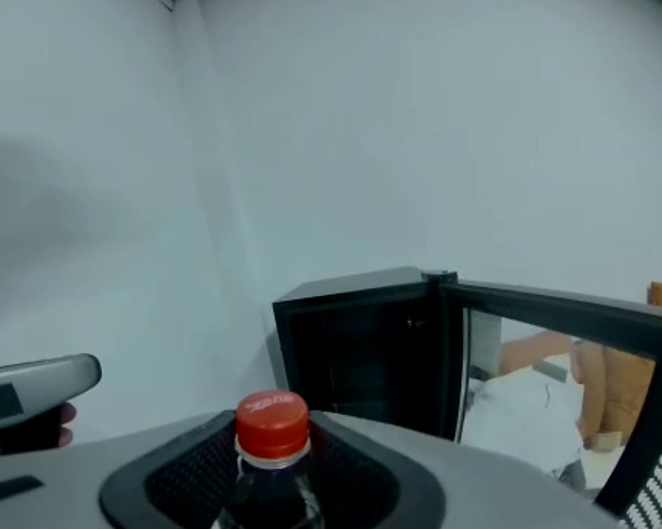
Q: Need depth of the spot at pixel (74, 323) from the camera.
(a) 282 mm (b) 455 mm (c) 175 mm (d) 108 mm
A: a
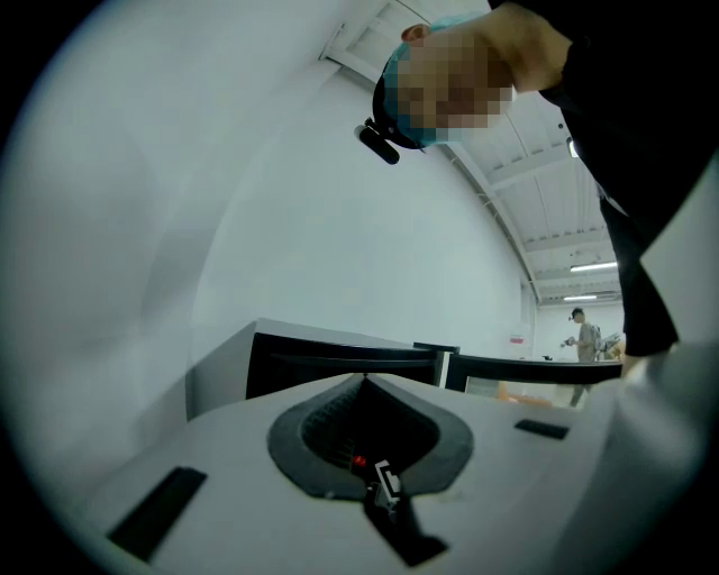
Q: Need depth of the spot at pixel (308, 298) from the camera.
(a) 547 mm (b) 816 mm
A: a
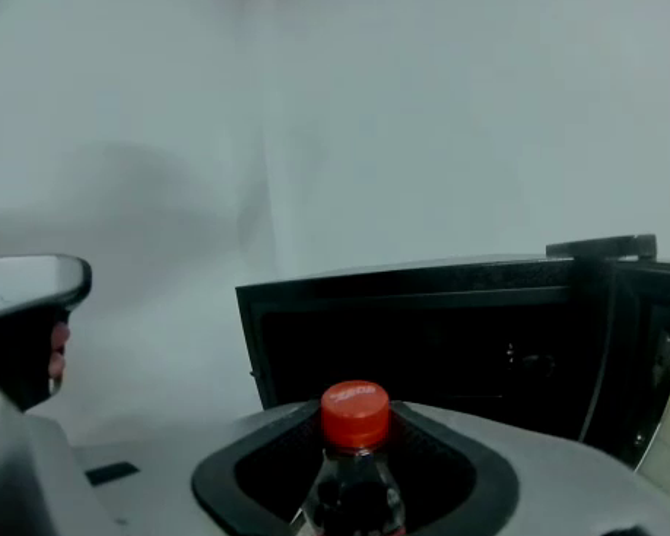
Q: Need depth of the spot at pixel (161, 249) from the camera.
(a) 1003 mm (b) 456 mm
A: b
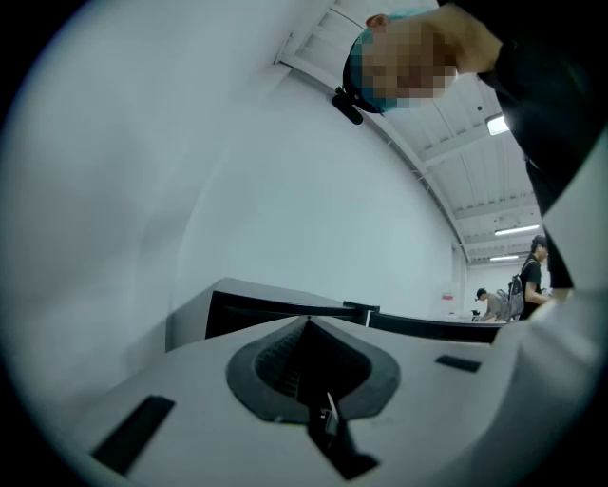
Q: Need depth of the spot at pixel (370, 125) from the camera.
(a) 1220 mm (b) 2577 mm (c) 1773 mm
A: a
